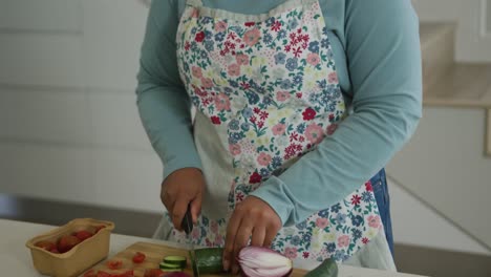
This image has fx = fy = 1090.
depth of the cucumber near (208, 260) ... 212 centimeters
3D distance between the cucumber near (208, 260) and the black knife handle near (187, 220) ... 17 centimeters
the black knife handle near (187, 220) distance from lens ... 227 centimeters
